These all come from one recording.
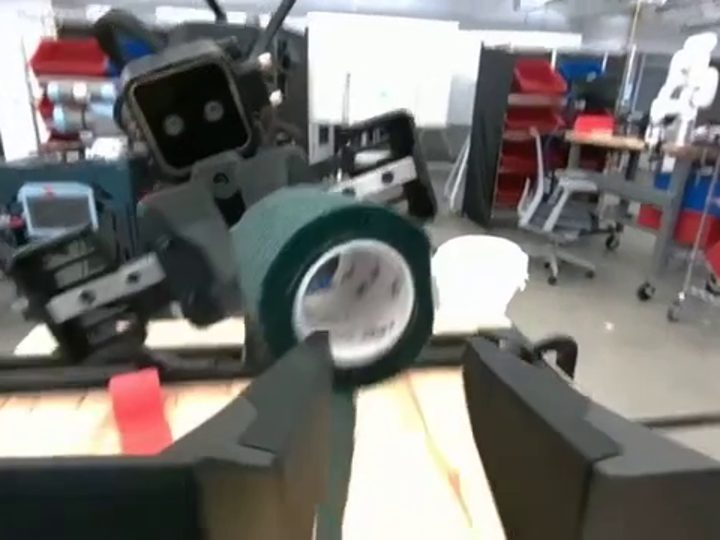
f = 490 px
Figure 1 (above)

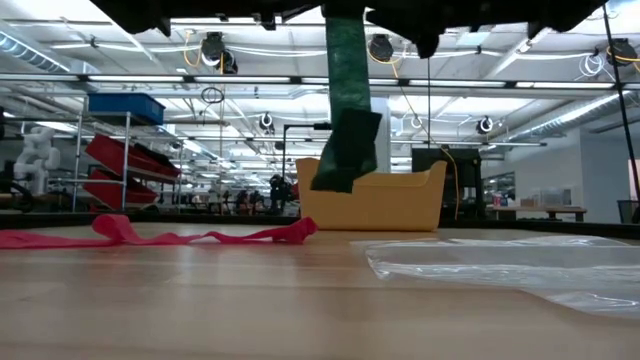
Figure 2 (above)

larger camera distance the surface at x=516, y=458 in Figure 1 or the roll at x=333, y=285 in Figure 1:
the roll at x=333, y=285 in Figure 1
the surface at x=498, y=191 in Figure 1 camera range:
4.21 m
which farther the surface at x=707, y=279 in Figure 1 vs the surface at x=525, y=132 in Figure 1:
the surface at x=525, y=132 in Figure 1
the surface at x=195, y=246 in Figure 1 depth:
0.19 m
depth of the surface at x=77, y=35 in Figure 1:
3.38 m
